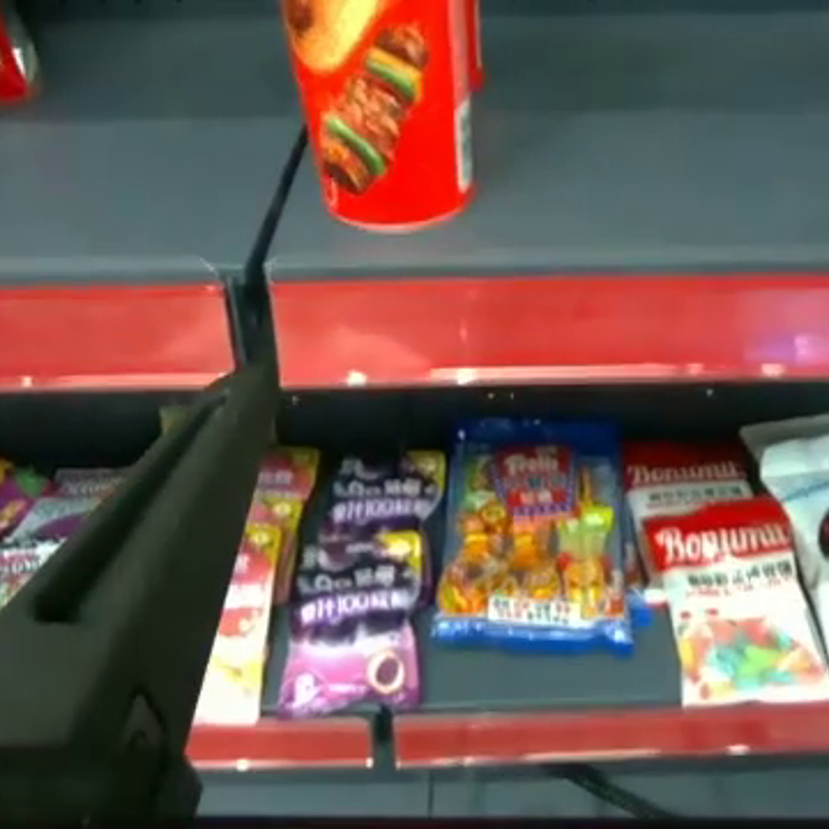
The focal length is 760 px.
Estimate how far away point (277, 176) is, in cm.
34.2
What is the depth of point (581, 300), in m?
0.285
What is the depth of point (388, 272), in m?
0.284
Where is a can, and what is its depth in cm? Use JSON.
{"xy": [378, 49], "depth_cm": 25.7}
